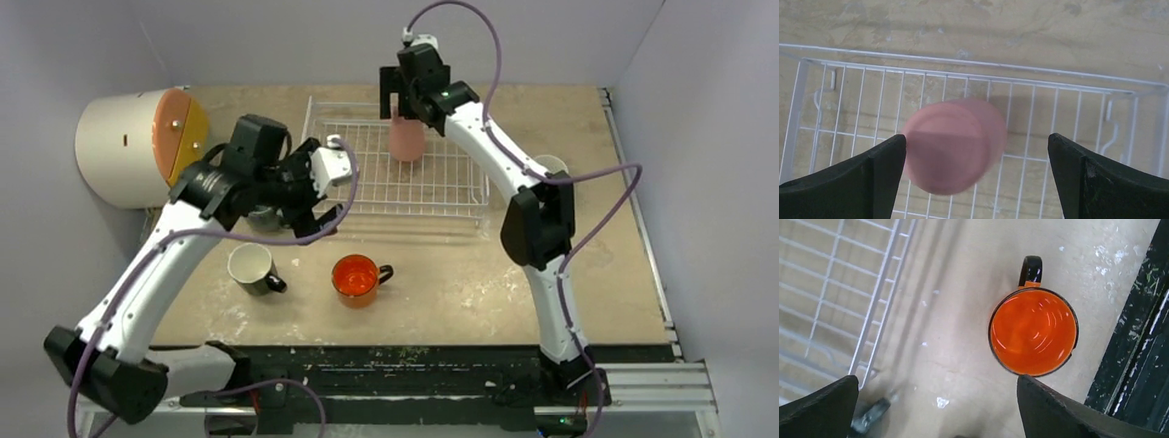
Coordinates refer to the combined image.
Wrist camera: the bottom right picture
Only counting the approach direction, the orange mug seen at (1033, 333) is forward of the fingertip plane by 0.150 meters.
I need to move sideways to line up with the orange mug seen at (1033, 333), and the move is 0.113 meters to the right.
